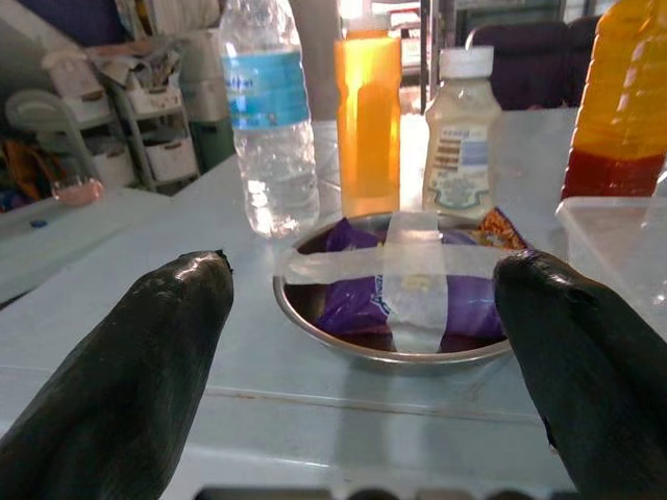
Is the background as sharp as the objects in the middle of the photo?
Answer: No, the background looks softer and blurrier than the objects in the middle.
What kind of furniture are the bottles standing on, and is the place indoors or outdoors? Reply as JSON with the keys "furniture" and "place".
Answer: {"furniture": "table", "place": "indoors"}
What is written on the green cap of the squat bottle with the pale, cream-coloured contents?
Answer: Its cap is white, not green.
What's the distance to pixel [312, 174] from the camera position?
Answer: ~0.367 m
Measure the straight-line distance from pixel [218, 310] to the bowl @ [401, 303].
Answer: ~0.146 m
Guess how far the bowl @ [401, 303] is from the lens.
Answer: ~0.224 m
